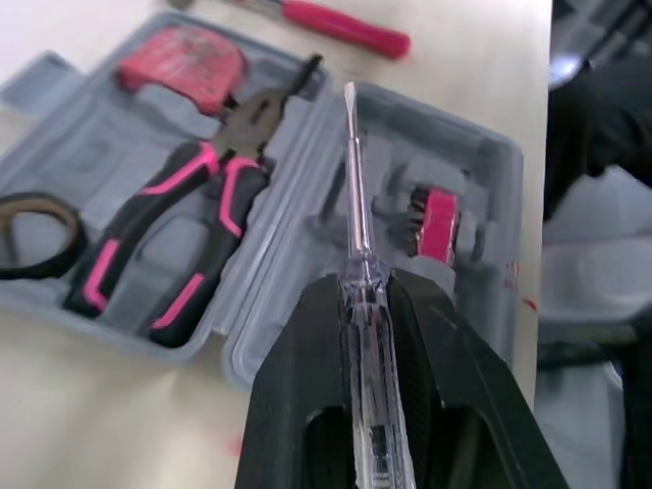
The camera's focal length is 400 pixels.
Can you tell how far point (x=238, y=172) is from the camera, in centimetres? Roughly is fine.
19

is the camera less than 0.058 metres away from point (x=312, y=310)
No

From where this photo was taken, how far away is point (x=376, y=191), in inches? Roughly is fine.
8

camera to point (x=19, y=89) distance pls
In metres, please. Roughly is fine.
0.20

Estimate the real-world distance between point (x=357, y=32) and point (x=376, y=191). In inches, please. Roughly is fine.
6

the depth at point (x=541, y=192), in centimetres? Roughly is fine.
26

